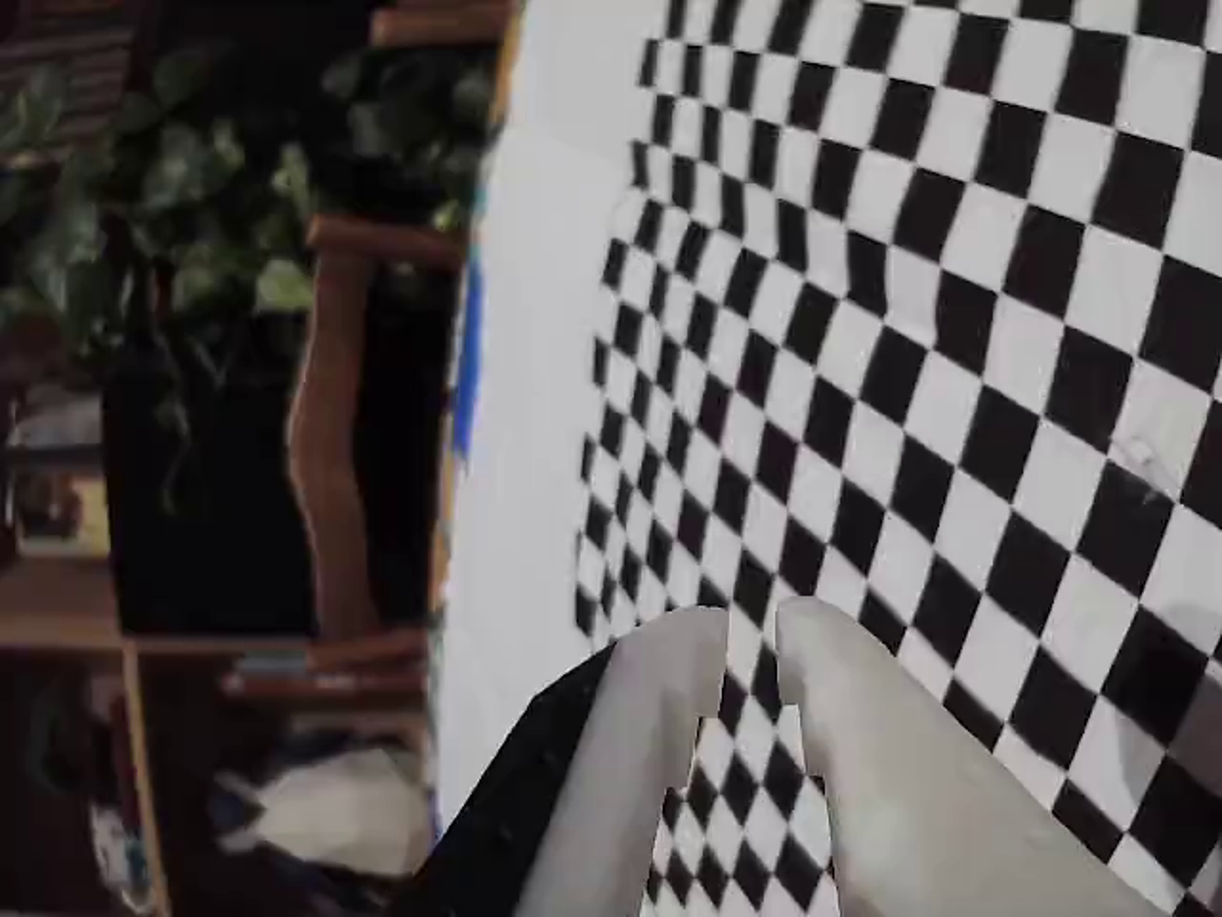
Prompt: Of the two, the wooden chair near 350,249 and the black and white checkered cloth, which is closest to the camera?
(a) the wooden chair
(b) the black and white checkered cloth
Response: (b) the black and white checkered cloth

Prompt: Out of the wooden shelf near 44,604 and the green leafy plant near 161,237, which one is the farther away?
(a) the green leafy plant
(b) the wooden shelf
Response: (b) the wooden shelf

